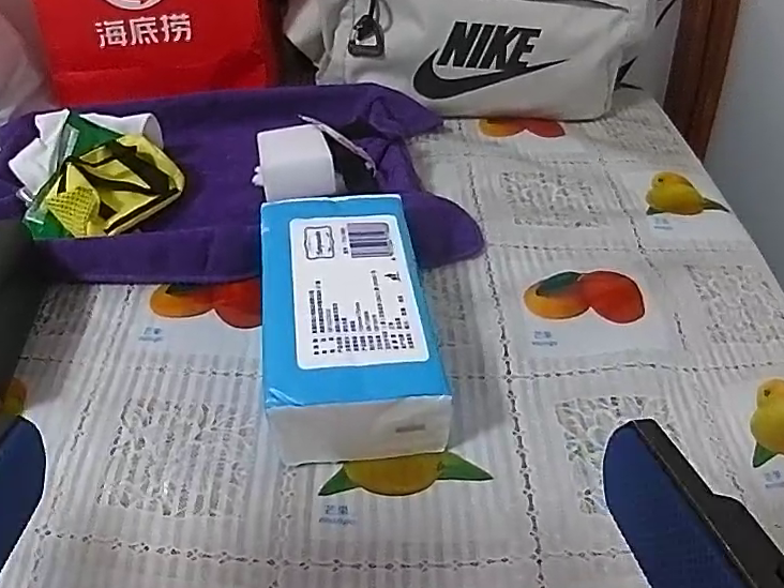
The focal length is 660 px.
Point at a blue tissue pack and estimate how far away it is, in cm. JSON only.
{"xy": [356, 385], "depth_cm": 30.2}
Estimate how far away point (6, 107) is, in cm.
60.1
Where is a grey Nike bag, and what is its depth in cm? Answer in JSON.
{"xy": [481, 17], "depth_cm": 55.0}
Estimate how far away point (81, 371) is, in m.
0.39
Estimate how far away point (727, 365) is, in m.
0.36
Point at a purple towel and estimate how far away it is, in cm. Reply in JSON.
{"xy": [207, 235], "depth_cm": 42.5}
